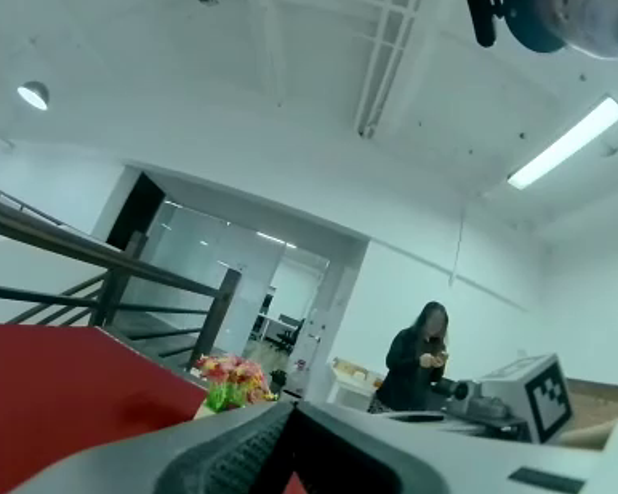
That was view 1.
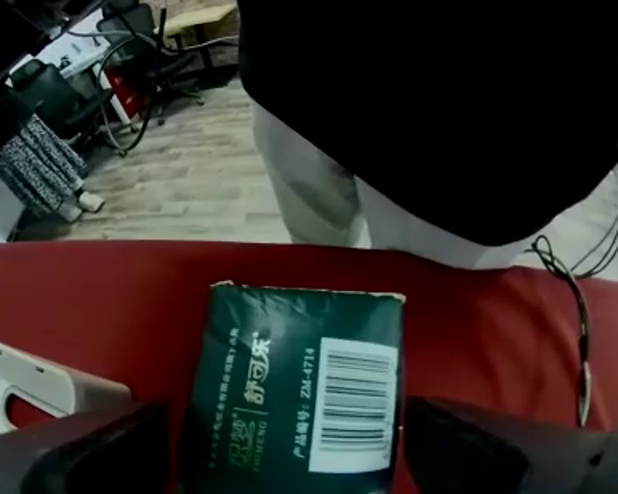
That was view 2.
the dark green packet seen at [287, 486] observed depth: 0.06 m.
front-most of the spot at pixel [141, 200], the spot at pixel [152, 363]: The spot at pixel [152, 363].
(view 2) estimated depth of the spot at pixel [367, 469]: 0.07 m.
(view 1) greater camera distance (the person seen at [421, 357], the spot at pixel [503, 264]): The spot at pixel [503, 264].
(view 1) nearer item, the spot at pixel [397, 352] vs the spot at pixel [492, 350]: The spot at pixel [397, 352].
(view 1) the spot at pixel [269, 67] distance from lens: 2.60 m.
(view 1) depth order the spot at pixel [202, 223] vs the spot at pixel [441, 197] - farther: The spot at pixel [202, 223].
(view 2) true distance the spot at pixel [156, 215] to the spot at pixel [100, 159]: 1.07 m.
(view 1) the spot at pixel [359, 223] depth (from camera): 2.67 m.
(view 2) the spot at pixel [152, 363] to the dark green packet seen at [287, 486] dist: 0.14 m.
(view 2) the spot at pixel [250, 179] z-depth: 1.32 m.
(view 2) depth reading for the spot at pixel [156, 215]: 1.21 m.
